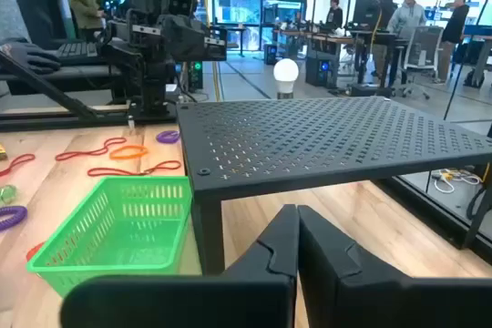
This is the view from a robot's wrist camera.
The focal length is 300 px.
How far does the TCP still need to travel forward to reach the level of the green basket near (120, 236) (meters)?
The green basket: 0.198 m.

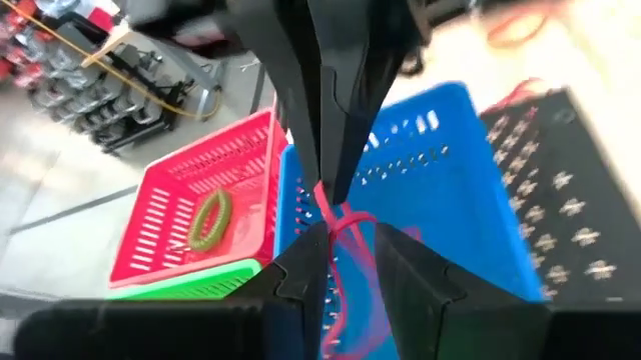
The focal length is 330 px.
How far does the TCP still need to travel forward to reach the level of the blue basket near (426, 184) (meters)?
The blue basket near (426, 184): 0.096 m.

